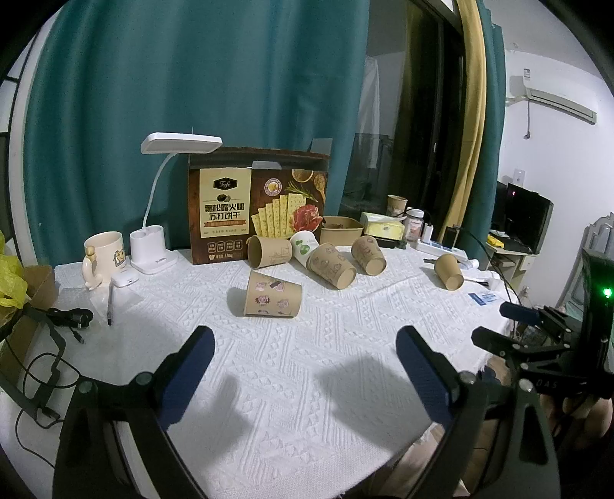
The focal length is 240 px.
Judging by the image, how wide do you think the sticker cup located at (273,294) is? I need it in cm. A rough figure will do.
9 centimeters
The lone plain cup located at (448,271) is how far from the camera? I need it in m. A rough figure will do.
0.51 meters
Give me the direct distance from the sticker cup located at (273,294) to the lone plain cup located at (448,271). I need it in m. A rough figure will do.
0.43 meters
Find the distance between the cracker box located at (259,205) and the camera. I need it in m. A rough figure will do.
0.51 meters
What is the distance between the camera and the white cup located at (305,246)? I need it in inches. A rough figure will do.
21 inches
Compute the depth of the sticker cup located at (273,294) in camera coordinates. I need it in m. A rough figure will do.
0.35 meters
